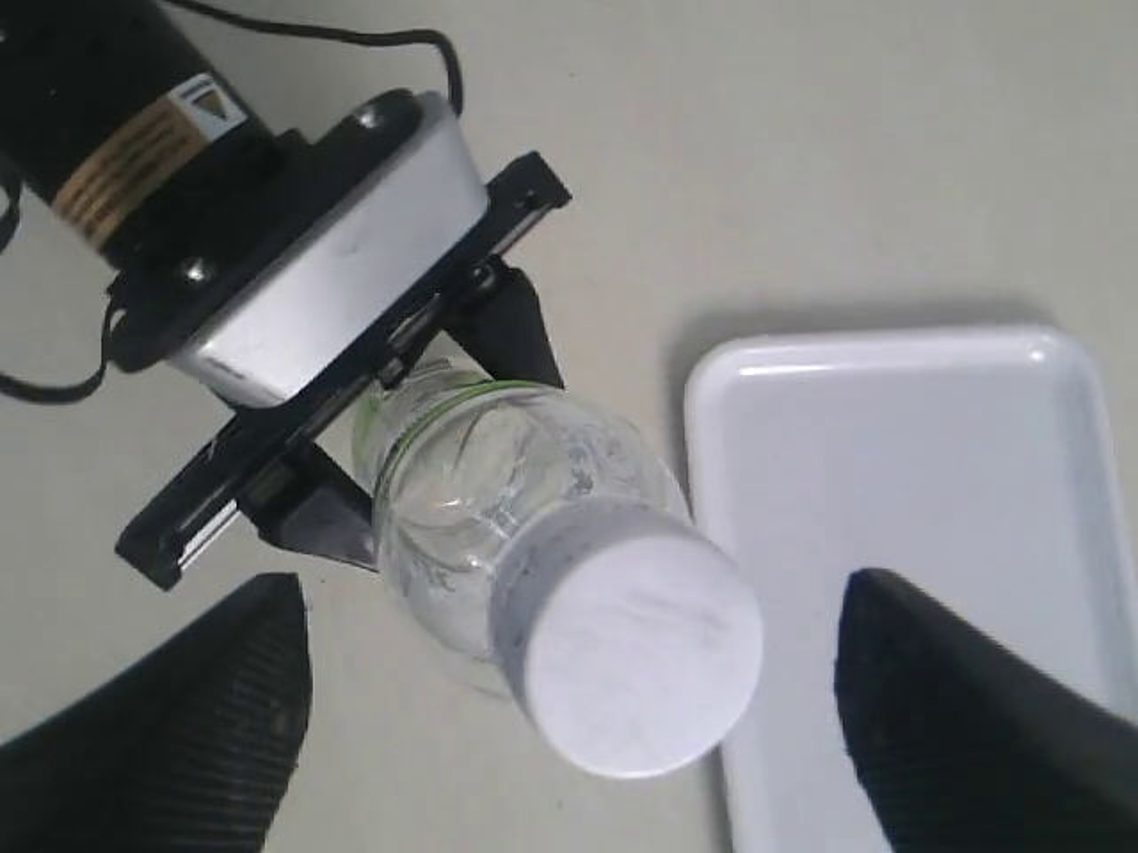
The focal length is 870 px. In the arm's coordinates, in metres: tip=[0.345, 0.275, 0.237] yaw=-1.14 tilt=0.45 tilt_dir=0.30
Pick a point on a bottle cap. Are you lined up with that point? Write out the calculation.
Bottle cap: at (623, 645)
Spot straight below the gripper: (573, 630)
Offset right in the picture ≈ 0.008 m
Offset up in the picture ≈ -0.002 m
Picture right, in the arm's axes = (cos(yaw), sin(yaw)) = (cos(-1.14), sin(-1.14)) = (0.418, -0.909)
Picture up, in the arm's axes = (-sin(yaw), cos(yaw)) = (0.909, 0.418)
Move = offset right × picture right + offset up × picture up = 0.008 × (0.418, -0.909) + (-0.002) × (0.909, 0.418) = (0.002, -0.008) m
New position = tip + move = (0.345, 0.275) + (0.002, -0.008) = (0.347, 0.267) m
Distance to move = √(0.002² + (-0.008)²) = 0.008 m
Lined up (within 0.02 m)? 0.008 < 0.02, so yes
